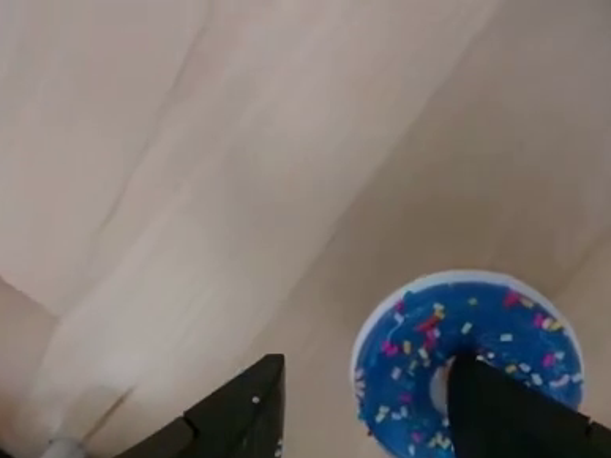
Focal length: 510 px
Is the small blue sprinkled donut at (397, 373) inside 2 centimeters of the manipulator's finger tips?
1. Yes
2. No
1.

